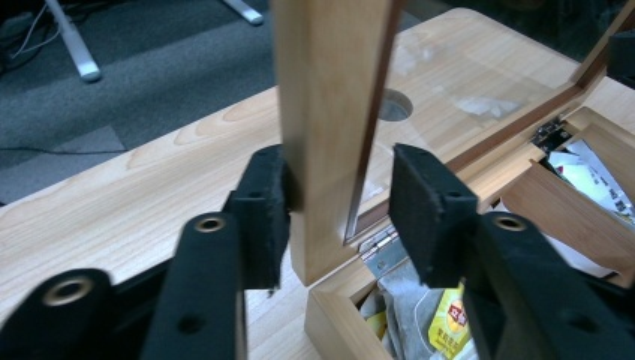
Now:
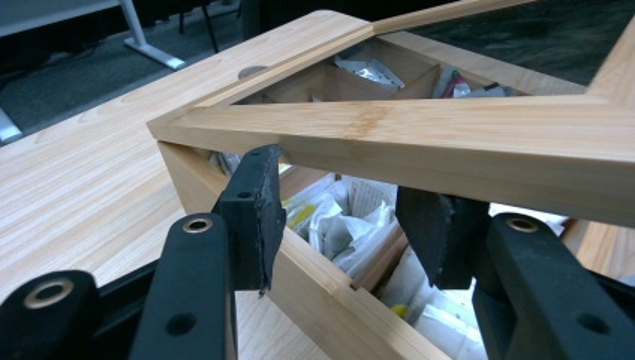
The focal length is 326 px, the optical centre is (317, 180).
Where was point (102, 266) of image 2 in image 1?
out of view
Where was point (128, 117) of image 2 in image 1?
[231, 146]
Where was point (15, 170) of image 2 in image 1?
[104, 208]
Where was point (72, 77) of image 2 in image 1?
[150, 15]
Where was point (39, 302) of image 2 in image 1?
on the gripper
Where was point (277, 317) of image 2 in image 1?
out of view
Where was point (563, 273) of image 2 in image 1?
on the gripper
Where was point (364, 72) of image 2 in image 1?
[578, 170]
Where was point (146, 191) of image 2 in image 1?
hidden
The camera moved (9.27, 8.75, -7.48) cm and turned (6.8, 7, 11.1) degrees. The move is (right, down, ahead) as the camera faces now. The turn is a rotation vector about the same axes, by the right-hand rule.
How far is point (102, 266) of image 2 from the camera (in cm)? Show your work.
Same point in image 1: out of view, so can't triangulate
Estimated depth ~ 22.2 cm
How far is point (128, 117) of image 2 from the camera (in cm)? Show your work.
Same point in image 1: (231, 146)
Lens distortion: small
Without the rotation = (231, 146) rotated by (-6.8, -7, -11.1) degrees = (186, 206)
Shift in y = 206 - 117 = 89 px
Pixels from centre = 206 - 180 = 26 px
Depth = (focal length * move down - pixels from centre * move ahead) / shift = (326 * 8.75 - 26 * (-7.48)) / 89 = (2852.5 - (-194.48)) / 89 = 3046.98 / 89 = 34.2 cm
